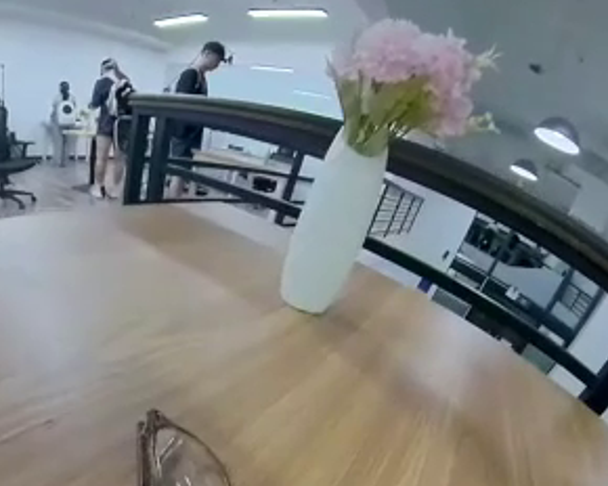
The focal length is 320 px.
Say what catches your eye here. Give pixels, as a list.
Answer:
- thin brown-framed glasses (185, 482)

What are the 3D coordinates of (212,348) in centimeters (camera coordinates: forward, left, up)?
(23.7, 7.1, -8.3)

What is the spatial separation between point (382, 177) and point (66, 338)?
0.324 m

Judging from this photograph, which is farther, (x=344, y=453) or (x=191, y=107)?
(x=191, y=107)

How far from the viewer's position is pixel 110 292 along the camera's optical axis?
26.0 cm

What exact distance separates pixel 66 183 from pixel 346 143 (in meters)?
4.483

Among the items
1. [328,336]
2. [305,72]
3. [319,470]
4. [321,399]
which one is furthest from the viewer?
[305,72]

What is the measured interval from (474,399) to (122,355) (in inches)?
14.36

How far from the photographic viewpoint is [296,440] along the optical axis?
0.589ft

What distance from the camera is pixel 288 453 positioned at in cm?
16.7

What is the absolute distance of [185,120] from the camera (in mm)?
987

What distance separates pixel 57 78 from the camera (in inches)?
160.90

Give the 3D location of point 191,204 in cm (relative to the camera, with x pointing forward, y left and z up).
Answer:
(70.1, 24.4, 9.6)

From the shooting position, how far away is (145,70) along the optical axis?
476.5 cm

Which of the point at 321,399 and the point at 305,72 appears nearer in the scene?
the point at 321,399

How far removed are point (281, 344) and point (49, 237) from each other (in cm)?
32.6

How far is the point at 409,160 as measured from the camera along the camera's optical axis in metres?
0.706

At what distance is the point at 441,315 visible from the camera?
0.551m
